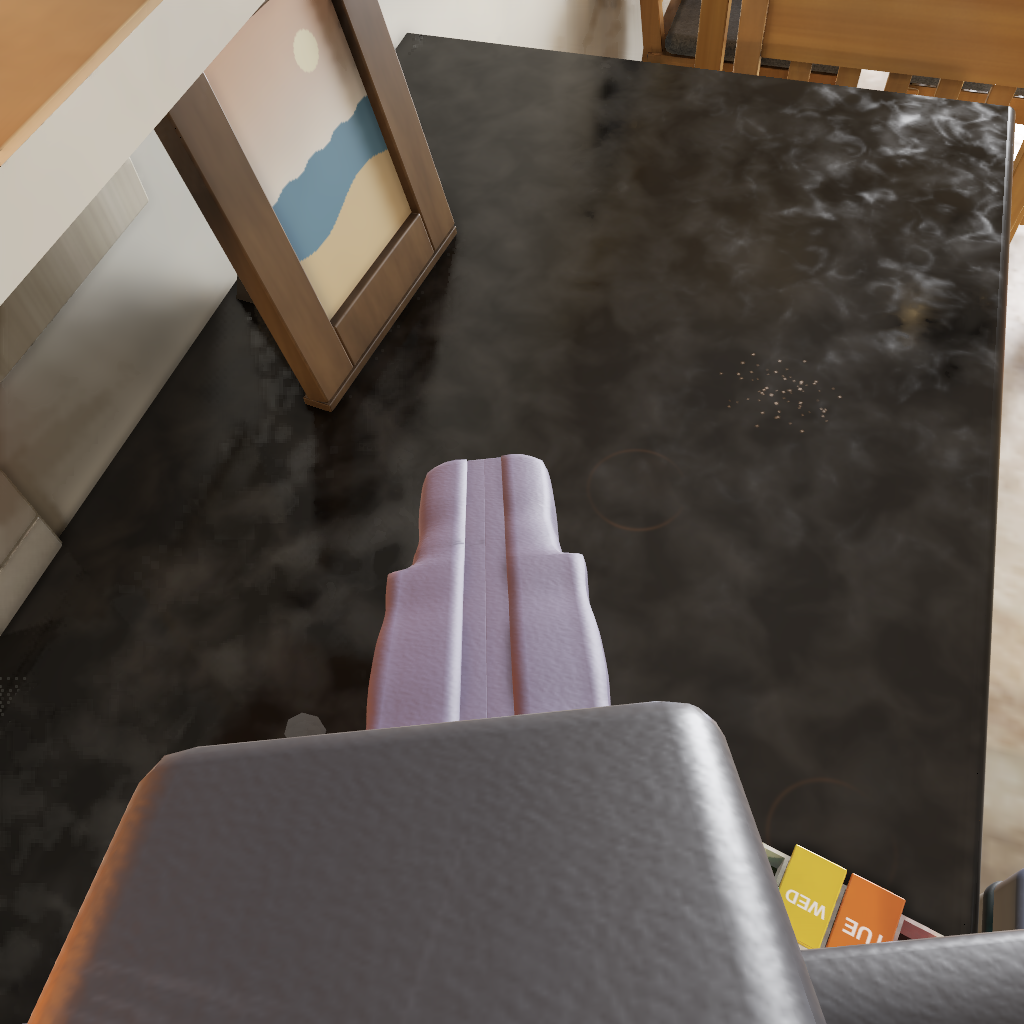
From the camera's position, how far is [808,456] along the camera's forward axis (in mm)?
668

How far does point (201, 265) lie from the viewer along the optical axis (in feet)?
2.484

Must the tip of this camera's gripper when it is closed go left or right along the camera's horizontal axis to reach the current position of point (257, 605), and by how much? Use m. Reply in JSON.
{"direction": "left", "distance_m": 0.164}

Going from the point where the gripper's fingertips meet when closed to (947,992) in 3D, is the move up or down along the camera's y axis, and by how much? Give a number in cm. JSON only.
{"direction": "down", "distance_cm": 3.1}

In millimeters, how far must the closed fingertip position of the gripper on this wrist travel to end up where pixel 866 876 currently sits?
439

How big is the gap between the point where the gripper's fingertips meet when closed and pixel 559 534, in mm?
476

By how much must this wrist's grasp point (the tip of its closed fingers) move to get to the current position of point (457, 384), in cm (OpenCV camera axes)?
(-3.8, -9.6, 55.6)

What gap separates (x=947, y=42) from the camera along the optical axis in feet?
3.478

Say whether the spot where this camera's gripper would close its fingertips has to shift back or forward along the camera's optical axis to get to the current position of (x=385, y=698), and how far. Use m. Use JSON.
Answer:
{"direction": "back", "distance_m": 0.064}

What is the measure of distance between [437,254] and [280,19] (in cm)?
23.4

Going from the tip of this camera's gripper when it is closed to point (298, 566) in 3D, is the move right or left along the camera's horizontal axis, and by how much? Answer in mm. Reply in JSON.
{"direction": "left", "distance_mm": 141}

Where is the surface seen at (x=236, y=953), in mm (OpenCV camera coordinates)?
(-11, 18, 38)

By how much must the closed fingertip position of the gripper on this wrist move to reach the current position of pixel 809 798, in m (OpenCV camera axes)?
(0.172, 0.164, 0.364)

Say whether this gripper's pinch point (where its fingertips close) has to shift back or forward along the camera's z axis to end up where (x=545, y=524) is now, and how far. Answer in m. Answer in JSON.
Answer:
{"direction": "back", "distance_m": 0.028}

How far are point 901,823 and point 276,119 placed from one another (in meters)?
0.576

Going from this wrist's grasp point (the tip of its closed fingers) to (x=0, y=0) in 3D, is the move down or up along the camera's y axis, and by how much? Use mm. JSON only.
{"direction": "up", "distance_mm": 98}

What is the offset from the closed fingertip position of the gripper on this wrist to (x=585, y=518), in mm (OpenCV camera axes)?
(55, 7, 480)

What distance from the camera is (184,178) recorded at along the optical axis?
570mm

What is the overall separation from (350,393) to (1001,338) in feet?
1.643

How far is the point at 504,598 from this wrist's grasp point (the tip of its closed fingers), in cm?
4.8
